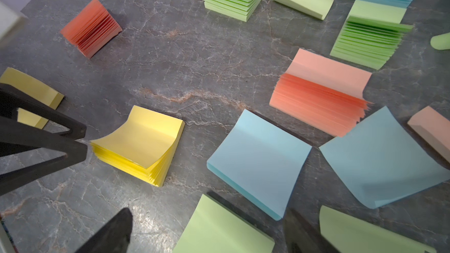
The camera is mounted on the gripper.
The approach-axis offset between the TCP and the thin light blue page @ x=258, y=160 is 3 in.
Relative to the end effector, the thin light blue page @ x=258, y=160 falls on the right.
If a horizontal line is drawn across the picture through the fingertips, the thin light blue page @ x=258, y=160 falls above it.
